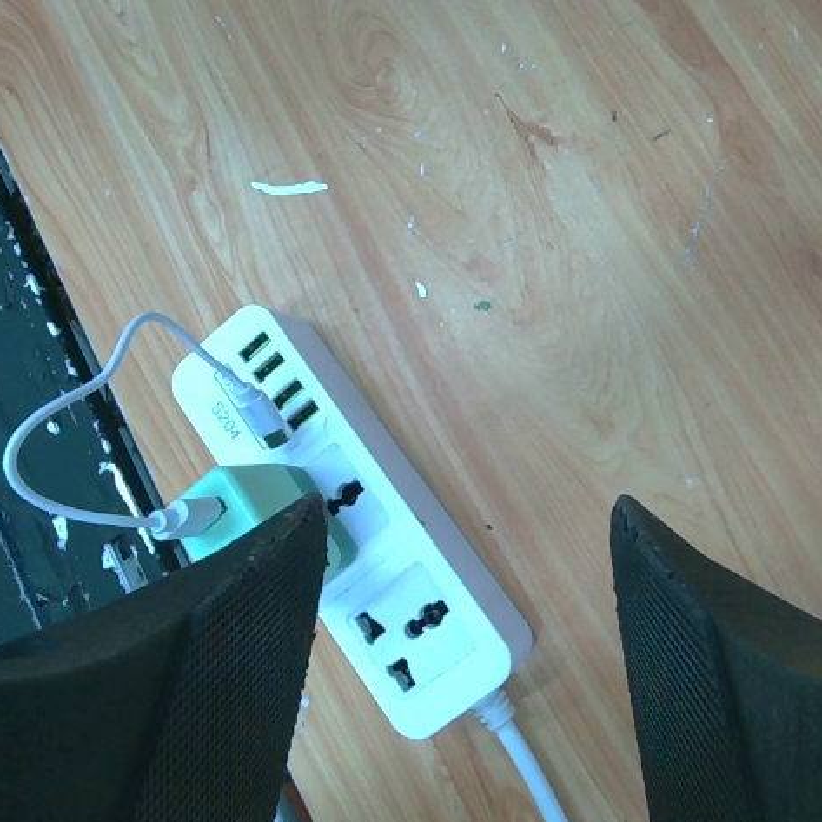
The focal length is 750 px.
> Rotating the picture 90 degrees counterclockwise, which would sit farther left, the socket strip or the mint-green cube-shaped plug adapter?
The mint-green cube-shaped plug adapter
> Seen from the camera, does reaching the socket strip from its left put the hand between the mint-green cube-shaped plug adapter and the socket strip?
Yes
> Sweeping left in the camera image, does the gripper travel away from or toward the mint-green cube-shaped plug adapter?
Toward
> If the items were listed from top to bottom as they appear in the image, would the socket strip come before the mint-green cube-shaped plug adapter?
No
